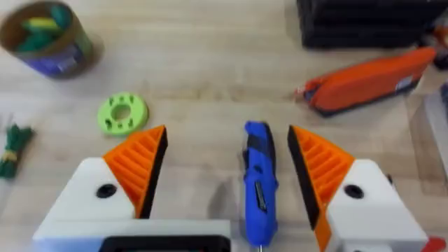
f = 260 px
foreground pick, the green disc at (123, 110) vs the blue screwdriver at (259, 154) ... the blue screwdriver
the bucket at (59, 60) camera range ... 477 millimeters
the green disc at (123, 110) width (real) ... 91 millimeters
